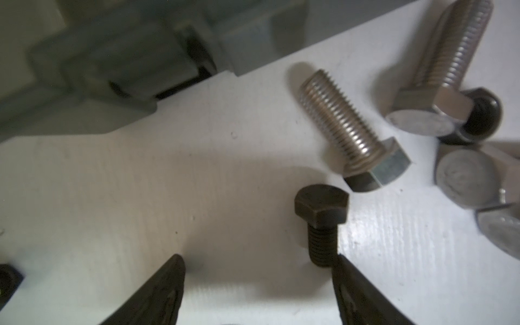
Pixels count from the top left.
With y measured downward from the top of the image, whose center has the higher y number, the loose silver screws at x=345, y=123 or the short black screw at x=320, y=222?
the short black screw
In normalised coordinates running from -1 at the left edge to +1 at the right edge, is the loose silver screws at x=345, y=123's horizontal coordinate negative or positive?
positive
